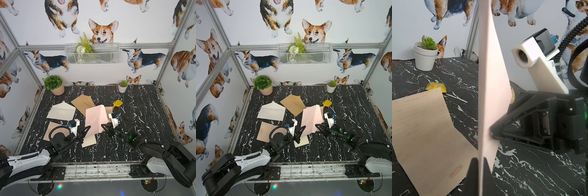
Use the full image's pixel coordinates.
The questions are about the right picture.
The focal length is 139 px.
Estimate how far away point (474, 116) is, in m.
0.414
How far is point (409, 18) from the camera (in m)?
0.551
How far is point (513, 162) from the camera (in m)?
0.319
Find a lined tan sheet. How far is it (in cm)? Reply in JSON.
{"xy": [423, 137], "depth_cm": 29.3}
